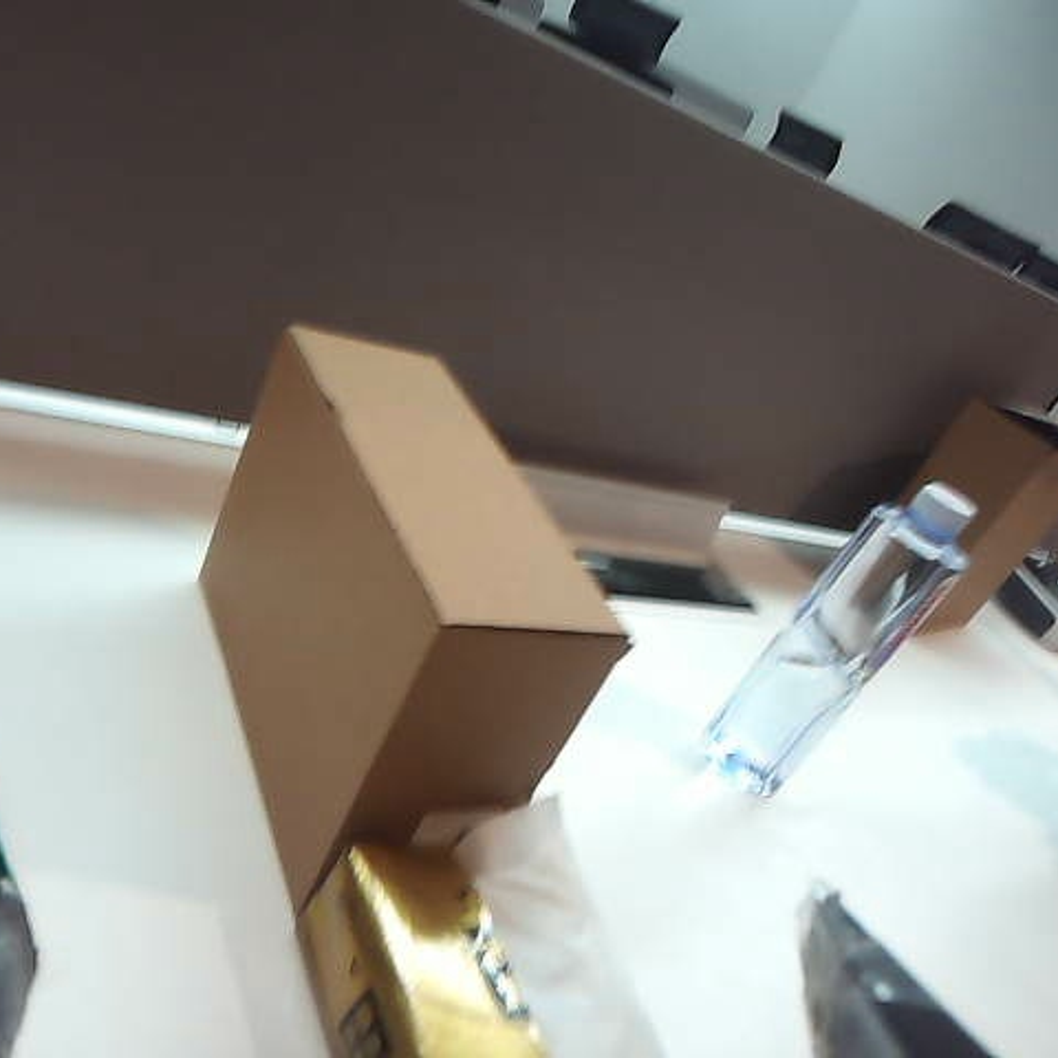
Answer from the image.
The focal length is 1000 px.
In this image, the depth of the bottle is roughly 59cm.
The real-world length of the bottle comes to approximately 23cm.
In this image, the depth of the tissue pack near column 408, row 968 is roughly 37cm.
The bottle is approximately 6cm in width.
Seen from the camera, the cardboard box near column 417, row 633 lies at a depth of 37cm.
